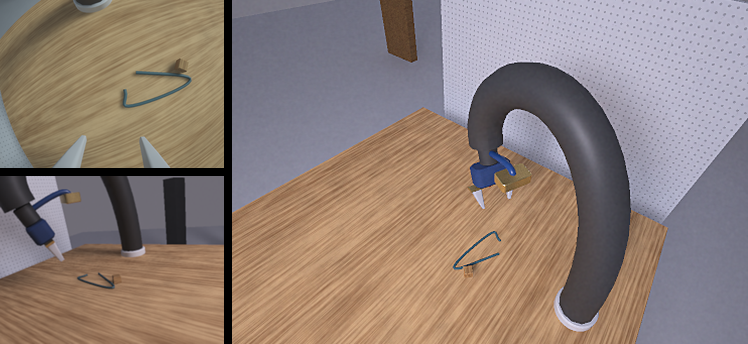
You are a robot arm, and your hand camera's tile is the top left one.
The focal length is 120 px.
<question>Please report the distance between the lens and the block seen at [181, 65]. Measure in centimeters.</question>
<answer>18cm</answer>
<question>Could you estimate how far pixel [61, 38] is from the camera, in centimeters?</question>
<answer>22cm</answer>
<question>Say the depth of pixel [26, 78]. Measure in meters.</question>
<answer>0.23m</answer>
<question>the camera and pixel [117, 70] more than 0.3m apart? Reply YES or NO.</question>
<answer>NO</answer>
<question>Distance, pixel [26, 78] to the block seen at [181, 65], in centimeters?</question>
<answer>33cm</answer>
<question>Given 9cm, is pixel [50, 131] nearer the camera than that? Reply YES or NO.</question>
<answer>NO</answer>
